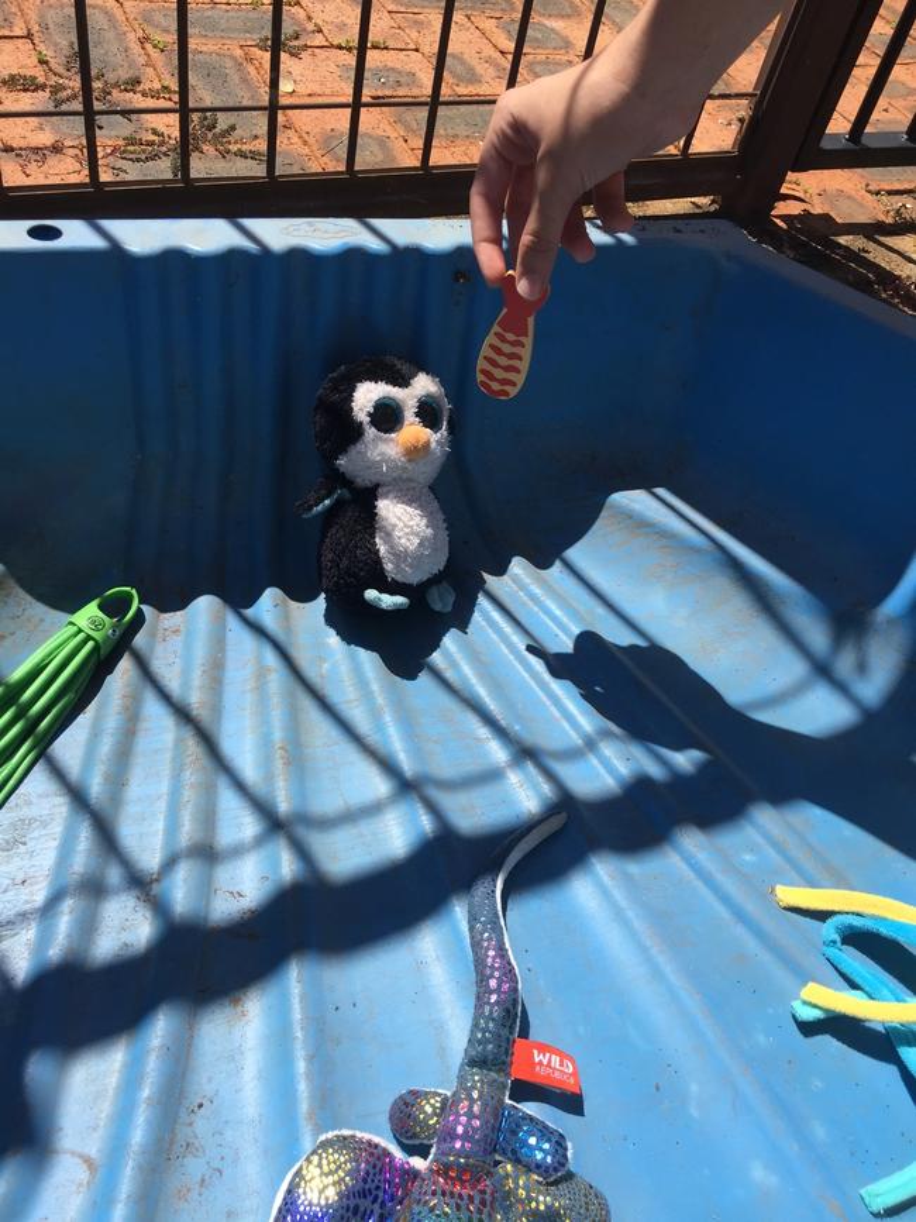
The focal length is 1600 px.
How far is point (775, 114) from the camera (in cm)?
112.7
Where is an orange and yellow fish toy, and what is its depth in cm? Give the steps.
Pixel: (509, 343)
Opposite edges: (495, 398), (515, 274)
Size in pixels = sqrt((515 - 495)^2 + (398 - 274)^2) = 126 px
Real size: about 7.1 cm
Depth = focal length * real size / size in pixels = 1600 * 7.1 / 126 = 90.2 cm
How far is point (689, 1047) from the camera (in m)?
0.761
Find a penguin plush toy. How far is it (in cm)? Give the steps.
Pixel: (381, 486)
Opposite edges: (378, 357), (386, 611)
Size in pixels = sqrt((386 - 378)^2 + (611 - 357)^2) = 254 px
Real size: about 14.3 cm
Depth = focal length * real size / size in pixels = 1600 * 14.3 / 254 = 90.1 cm
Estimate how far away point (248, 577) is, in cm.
94.4
